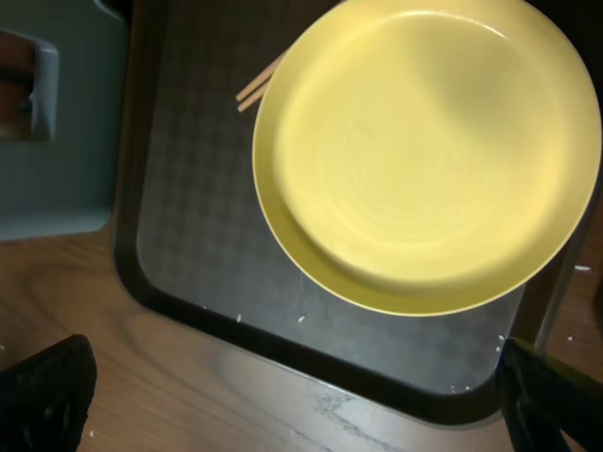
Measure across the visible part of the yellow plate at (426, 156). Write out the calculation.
Real size ≈ 18.5 cm
Edge pixels: (254, 157), (599, 157)
Size in pixels = 599 - 254 = 345 px
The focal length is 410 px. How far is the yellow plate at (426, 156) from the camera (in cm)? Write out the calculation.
Depth = focal length × real size / size in pixels = 410 × 18.5 / 345 = 22.0 cm
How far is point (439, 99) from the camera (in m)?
0.23
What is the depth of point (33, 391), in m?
0.07
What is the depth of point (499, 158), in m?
0.23
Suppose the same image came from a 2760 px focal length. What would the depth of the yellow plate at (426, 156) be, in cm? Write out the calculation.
Depth = focal length × real size / size in pixels = 2760 × 18.5 / 345 = 148.0 cm
